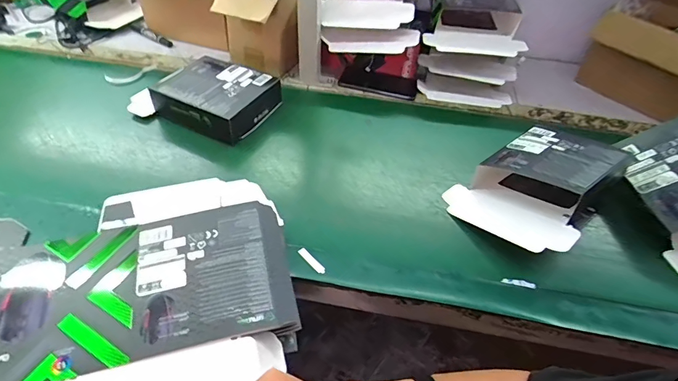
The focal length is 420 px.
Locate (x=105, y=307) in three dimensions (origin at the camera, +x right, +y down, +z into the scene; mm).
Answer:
(-262, 131, 476)

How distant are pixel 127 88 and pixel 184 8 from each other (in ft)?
0.719

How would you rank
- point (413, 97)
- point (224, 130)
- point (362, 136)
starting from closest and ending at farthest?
point (224, 130) → point (362, 136) → point (413, 97)

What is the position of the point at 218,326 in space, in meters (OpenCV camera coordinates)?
(-0.131, 0.148, 0.460)

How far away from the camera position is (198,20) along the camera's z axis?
0.938m

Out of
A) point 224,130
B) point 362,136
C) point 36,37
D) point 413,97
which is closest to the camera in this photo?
point 224,130

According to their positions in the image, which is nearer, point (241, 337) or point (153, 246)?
point (241, 337)

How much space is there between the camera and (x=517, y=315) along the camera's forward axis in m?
0.532

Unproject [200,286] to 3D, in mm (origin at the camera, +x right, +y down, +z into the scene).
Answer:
(-160, 111, 490)

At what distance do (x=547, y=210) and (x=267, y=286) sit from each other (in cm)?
43.1

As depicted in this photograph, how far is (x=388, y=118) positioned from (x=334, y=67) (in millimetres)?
194

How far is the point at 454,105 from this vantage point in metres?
0.886

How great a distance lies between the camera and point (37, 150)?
749 millimetres

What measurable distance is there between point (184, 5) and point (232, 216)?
606 millimetres

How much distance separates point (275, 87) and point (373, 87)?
0.752ft

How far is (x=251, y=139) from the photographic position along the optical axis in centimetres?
78.6

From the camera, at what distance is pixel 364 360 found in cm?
130.4

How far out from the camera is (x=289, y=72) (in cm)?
91.0

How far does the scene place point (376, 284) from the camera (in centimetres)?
55.4

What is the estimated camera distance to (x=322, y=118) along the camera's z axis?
2.797 ft

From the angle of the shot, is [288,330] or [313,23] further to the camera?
[313,23]

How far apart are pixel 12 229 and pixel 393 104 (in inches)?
26.91
